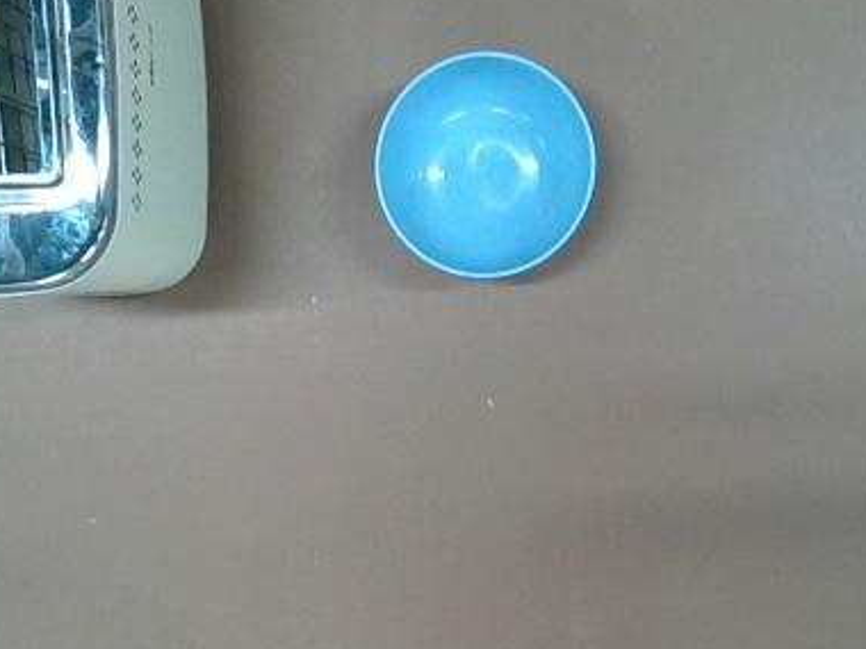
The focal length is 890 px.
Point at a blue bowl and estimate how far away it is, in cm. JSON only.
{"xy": [484, 146], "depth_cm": 56.9}
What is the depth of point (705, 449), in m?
0.612
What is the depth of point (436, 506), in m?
0.623
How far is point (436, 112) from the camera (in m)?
0.557
